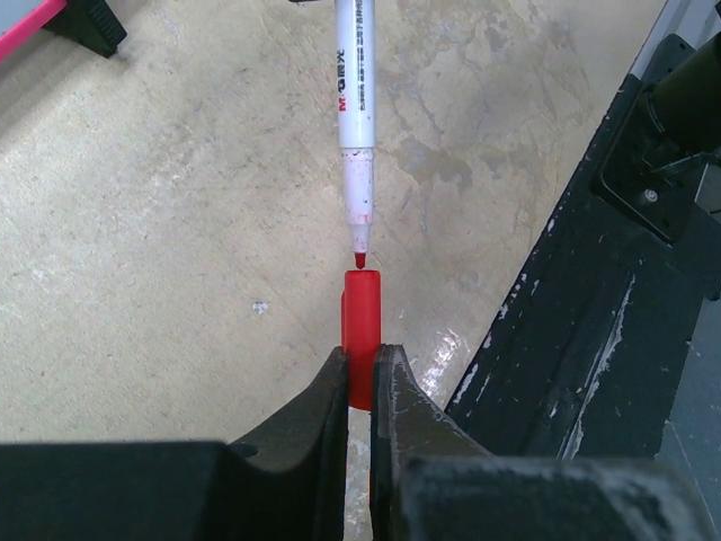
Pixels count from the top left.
Q: Compared to the spot at 139,437, how much farther from the lens is the spot at 399,334? In cm, please.
A: From the viewpoint, the spot at 399,334 is farther than the spot at 139,437 by approximately 4.5 centimetres.
Q: Compared to the spot at 366,326, how much farther from the lens is the spot at 101,310? In cm, please.
A: From the viewpoint, the spot at 101,310 is farther than the spot at 366,326 by approximately 5.9 centimetres.
Q: Compared to the spot at 54,45, how much farther from the lens is the spot at 659,285? In cm, please.
A: From the viewpoint, the spot at 659,285 is farther than the spot at 54,45 by approximately 5.1 centimetres.
Q: Estimate the camera's range to the spot at 489,320. In cm, please.
A: The distance between the lens and the spot at 489,320 is 24.9 centimetres.
Q: Tell me how far it is between the spot at 489,320 and the spot at 399,334. In cm, please.
A: The actual distance between the spot at 489,320 and the spot at 399,334 is close to 5.2 centimetres.
Q: What's the distance between the spot at 659,285 and the spot at 101,310? In cm, please.
A: In the real scene, the spot at 659,285 and the spot at 101,310 are separated by 30.0 centimetres, point to point.
Q: What is the true 3D distance from the spot at 366,326 to the spot at 139,437? In cm, please.
A: The actual distance between the spot at 366,326 and the spot at 139,437 is close to 10.8 centimetres.
